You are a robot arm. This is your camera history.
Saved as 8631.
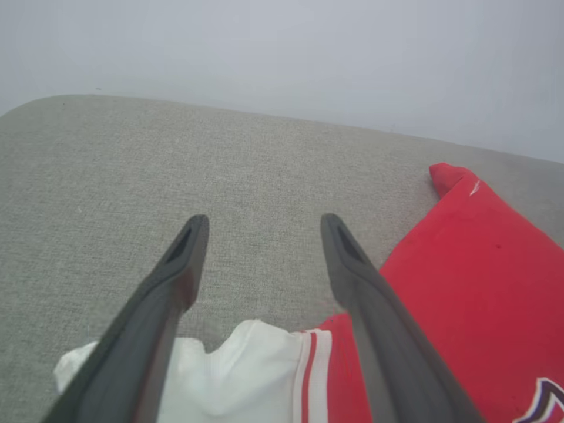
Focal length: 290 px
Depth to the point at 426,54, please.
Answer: About 20.9 inches
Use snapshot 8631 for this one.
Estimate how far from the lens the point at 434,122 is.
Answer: About 24.6 inches
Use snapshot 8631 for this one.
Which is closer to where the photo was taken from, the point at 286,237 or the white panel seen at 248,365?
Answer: The white panel seen at 248,365
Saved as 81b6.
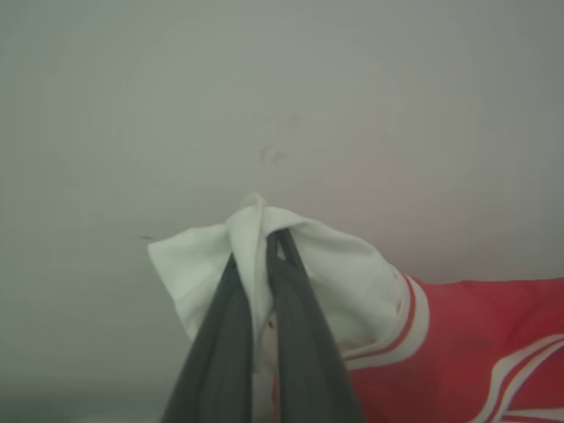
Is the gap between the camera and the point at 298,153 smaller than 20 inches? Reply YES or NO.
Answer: YES
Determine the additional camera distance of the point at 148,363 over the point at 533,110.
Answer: About 4.0 inches
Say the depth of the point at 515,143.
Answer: About 10.3 inches
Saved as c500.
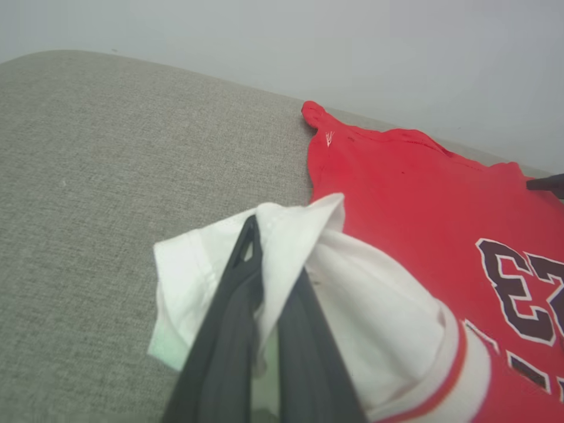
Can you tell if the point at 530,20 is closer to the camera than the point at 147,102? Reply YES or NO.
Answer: NO
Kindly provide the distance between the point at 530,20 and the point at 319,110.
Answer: About 16.3 inches
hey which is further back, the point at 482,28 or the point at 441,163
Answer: The point at 482,28
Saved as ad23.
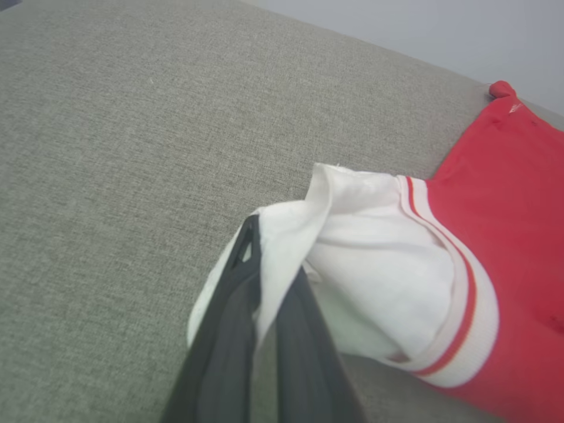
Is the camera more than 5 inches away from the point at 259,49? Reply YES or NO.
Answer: YES
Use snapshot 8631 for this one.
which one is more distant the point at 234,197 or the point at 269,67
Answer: The point at 269,67
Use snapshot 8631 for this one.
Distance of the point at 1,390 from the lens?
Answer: About 5.7 inches
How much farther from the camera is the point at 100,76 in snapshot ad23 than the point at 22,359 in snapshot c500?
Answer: 3.1 inches
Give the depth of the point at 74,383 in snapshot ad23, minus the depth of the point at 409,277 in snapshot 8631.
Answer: -4.8 inches
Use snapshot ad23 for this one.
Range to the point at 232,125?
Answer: About 7.6 inches
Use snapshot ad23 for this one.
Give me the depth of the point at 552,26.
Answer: About 17.7 inches
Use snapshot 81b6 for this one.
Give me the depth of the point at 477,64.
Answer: About 9.2 inches
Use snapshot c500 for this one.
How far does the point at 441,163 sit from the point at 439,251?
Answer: About 5.5 inches
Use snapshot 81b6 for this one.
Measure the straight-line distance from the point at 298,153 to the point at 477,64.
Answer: About 6.5 inches
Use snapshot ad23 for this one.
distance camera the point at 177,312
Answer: About 5.1 inches
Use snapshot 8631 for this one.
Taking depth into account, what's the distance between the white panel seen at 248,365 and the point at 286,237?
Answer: About 4.4 inches
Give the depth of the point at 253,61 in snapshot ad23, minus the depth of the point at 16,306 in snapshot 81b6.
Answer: -2.1 inches
